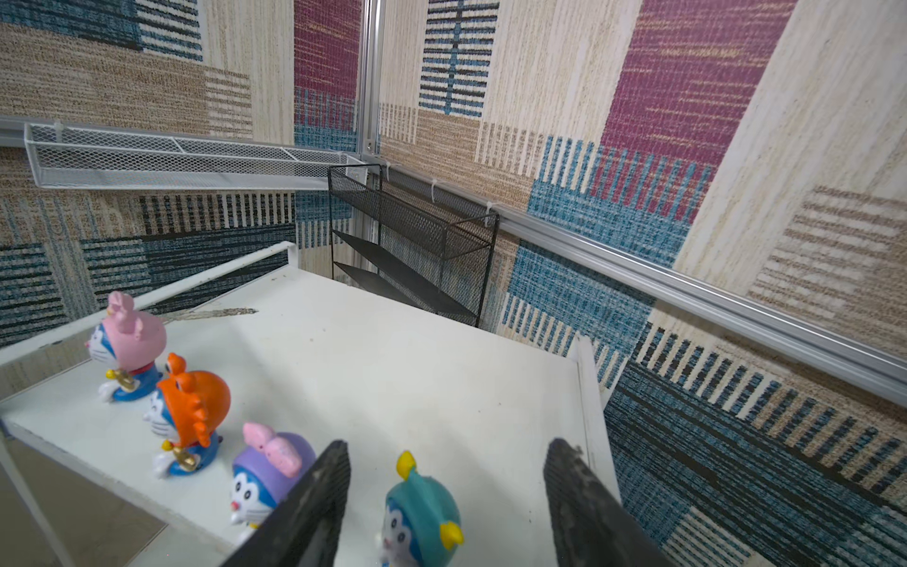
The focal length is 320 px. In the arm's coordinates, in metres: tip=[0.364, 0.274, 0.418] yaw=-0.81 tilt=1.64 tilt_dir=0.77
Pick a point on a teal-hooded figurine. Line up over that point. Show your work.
Teal-hooded figurine: pixel (420, 532)
Where the gripper would land: (430, 520)
Offset right in the image: about -0.003 m
Offset up in the image: about -0.001 m
Image right, in the arm's axes = (cos(yaw), sin(yaw)) = (cos(-0.81), sin(-0.81)) = (0.689, -0.724)
Image up, in the arm's axes = (-sin(yaw), cos(yaw)) = (0.724, 0.689)
Move = offset right * image right + offset up * image up = -0.003 * (0.689, -0.724) + (-0.001) * (0.724, 0.689) = (-0.003, 0.001) m
Goal = tip + move = (0.364, 0.274) + (-0.003, 0.001) = (0.361, 0.275) m
Distance to move = sqrt((-0.003)^2 + 0.001^2) = 0.003 m
Already lined up (within 0.02 m)? 0.003 < 0.02, so yes
